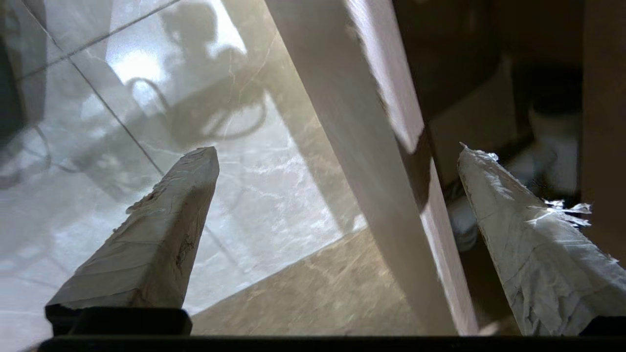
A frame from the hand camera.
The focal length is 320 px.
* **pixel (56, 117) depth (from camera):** 50.6 cm
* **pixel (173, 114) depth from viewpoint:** 54.3 cm
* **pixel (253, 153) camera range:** 60.8 cm
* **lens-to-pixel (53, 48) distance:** 46.6 cm
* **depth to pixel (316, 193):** 67.9 cm
